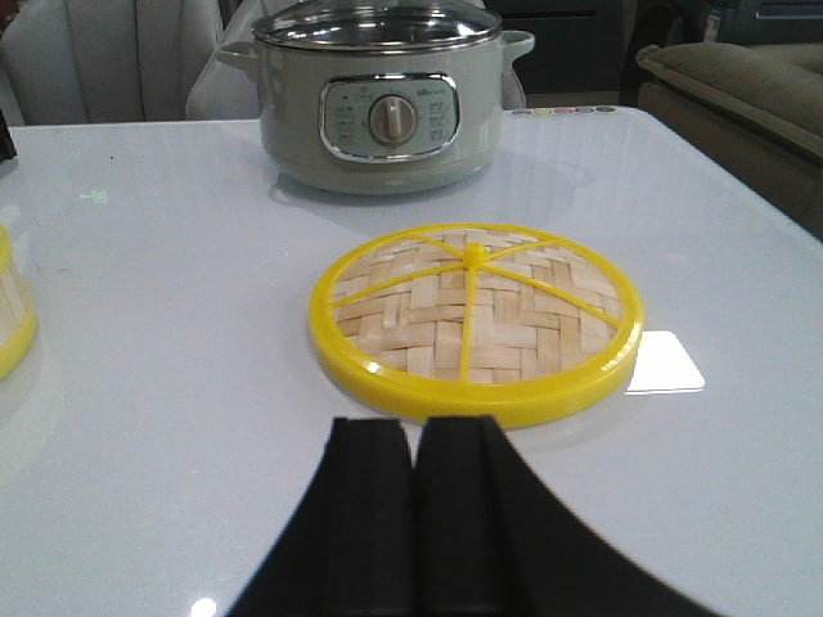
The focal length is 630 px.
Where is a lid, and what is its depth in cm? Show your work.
Pixel: (507, 321)
Opposite edges: (311, 310), (639, 335)
Span in pixels = √((639 - 311)² + (335 - 310)²) = 329 px
Actual span ≈ 20.5 cm
Distance from the camera = focal length · actual span / span in pixels = 630 · 20.5 / 329 = 39.3 cm
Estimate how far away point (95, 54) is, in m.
1.44
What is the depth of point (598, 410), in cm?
35.7
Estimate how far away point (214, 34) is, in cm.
131.8
